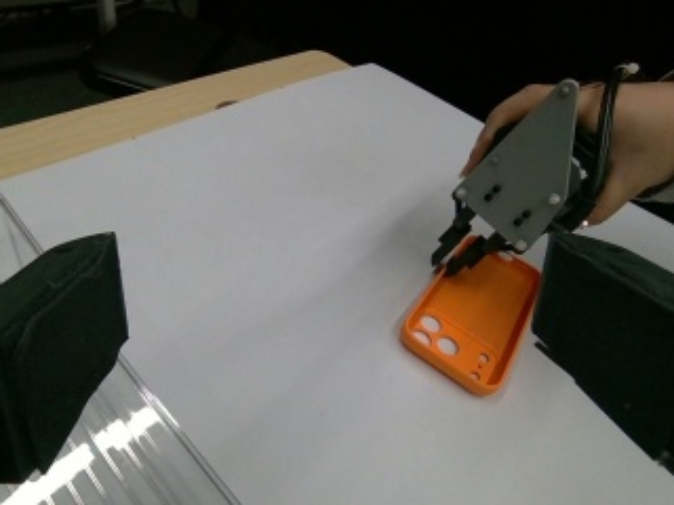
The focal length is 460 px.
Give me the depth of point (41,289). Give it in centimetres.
roughly 6.6 cm
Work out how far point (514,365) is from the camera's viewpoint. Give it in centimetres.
roughly 34.4 cm
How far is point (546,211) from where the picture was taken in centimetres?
roughly 25.2 cm
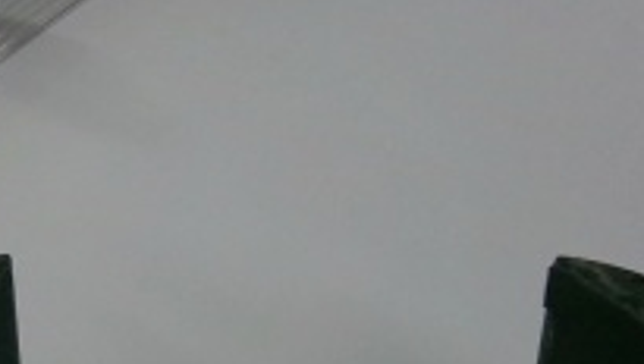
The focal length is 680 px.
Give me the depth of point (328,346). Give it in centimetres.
roughly 21.3 cm
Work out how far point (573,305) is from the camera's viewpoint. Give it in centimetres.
roughly 9.3 cm
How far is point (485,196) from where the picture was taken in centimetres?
roughly 25.4 cm
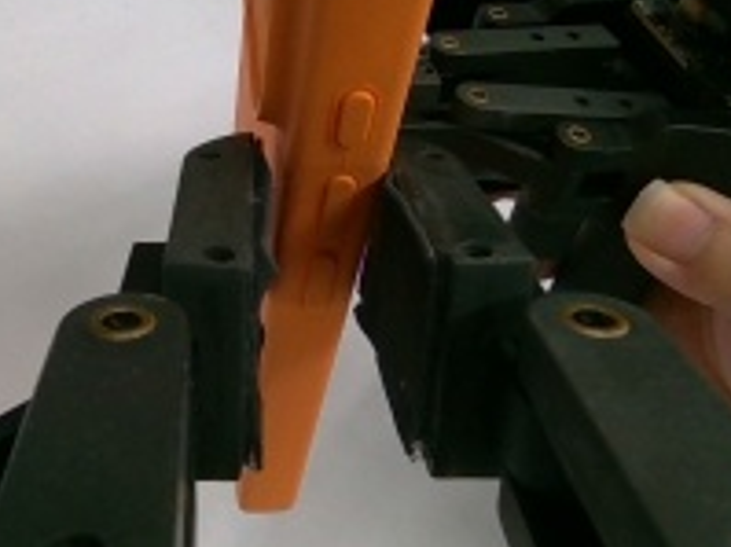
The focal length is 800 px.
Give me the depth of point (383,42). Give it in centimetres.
roughly 8.8 cm
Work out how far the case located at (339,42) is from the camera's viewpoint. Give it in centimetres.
roughly 8.6 cm
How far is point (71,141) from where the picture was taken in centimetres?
roughly 27.7 cm
